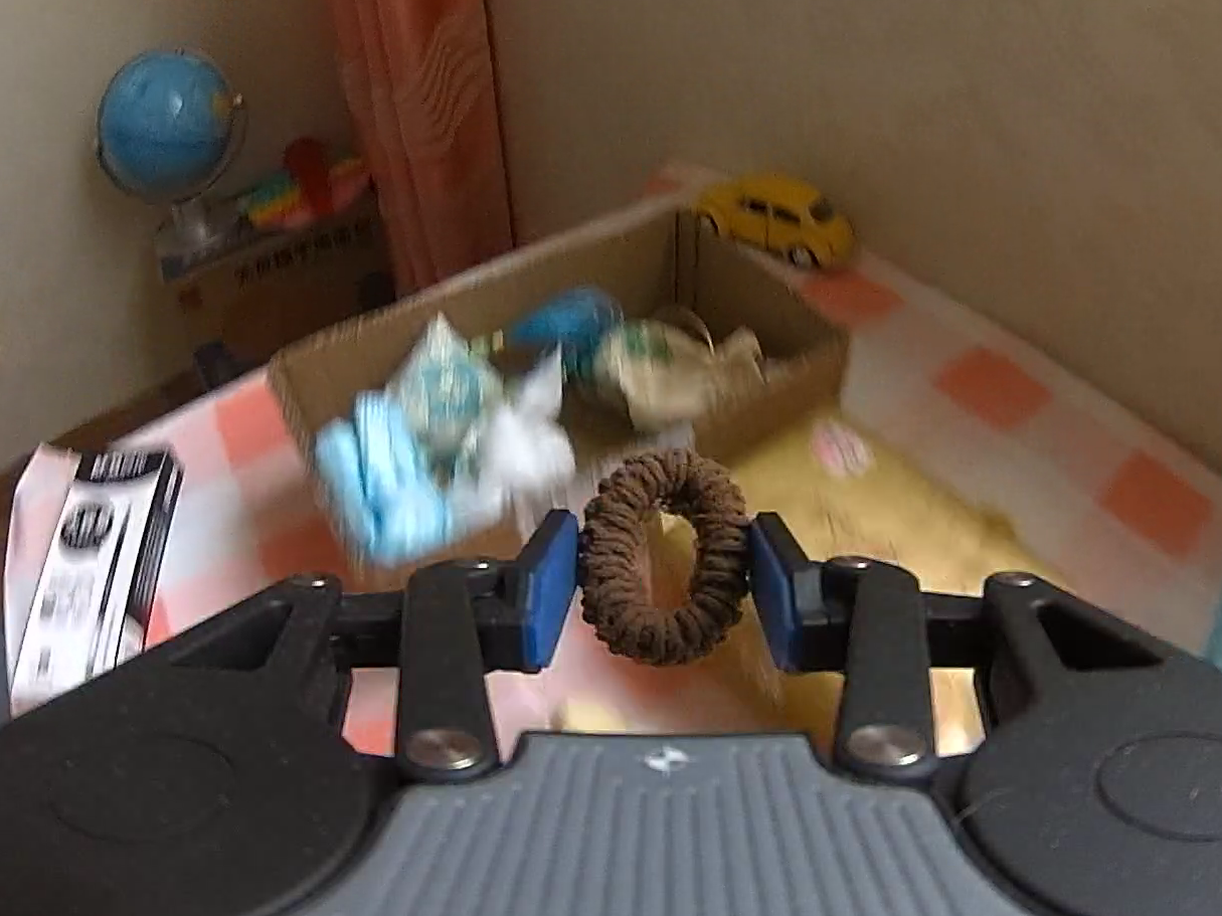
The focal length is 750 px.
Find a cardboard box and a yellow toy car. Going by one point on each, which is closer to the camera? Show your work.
Cardboard box: pixel (654, 258), depth ≈ 40.4 cm
Yellow toy car: pixel (776, 212), depth ≈ 47.6 cm
Compare the depths: 40.4 < 47.6
Answer: cardboard box
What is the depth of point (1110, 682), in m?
0.063
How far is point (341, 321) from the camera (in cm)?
102.9
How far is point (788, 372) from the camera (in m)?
0.303
